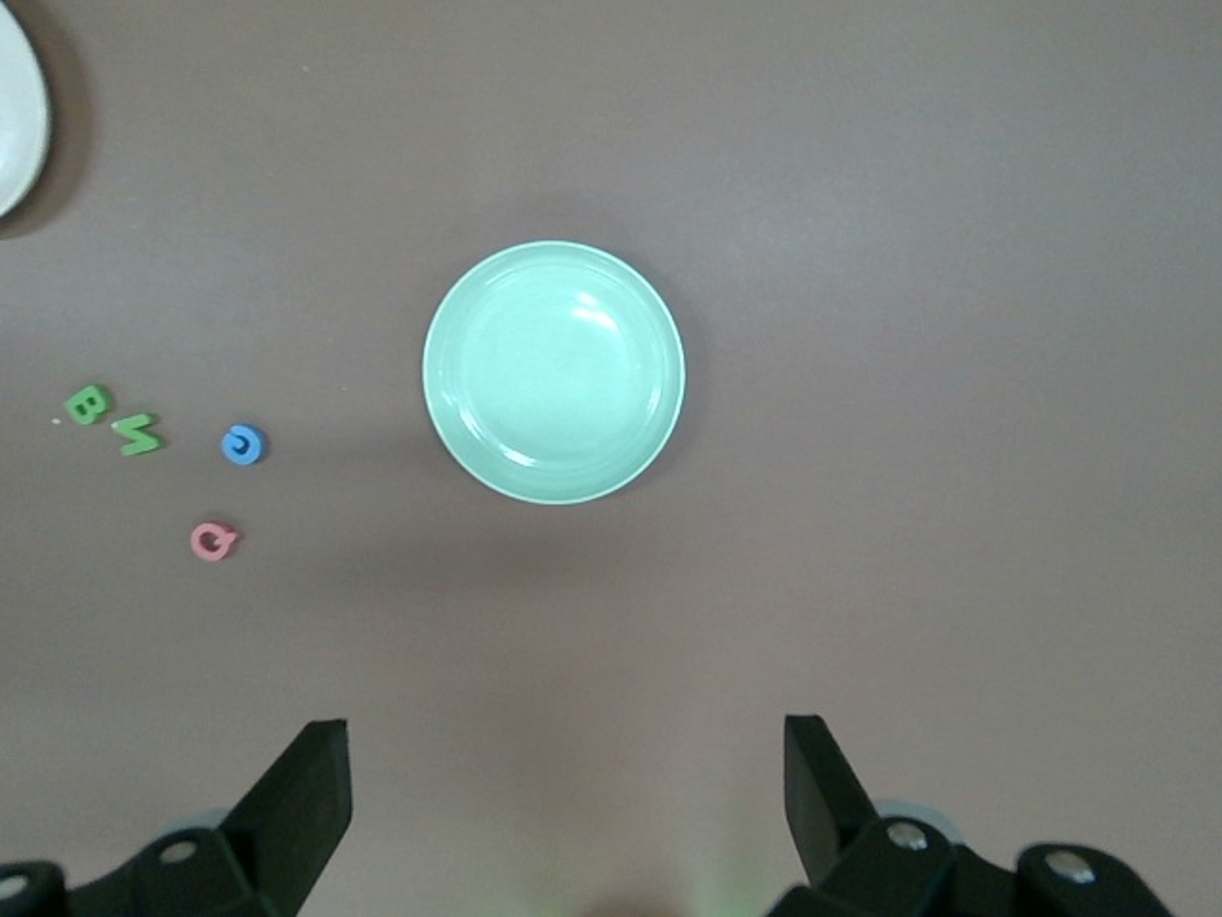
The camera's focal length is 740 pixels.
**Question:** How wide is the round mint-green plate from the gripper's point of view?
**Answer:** 20.1 cm

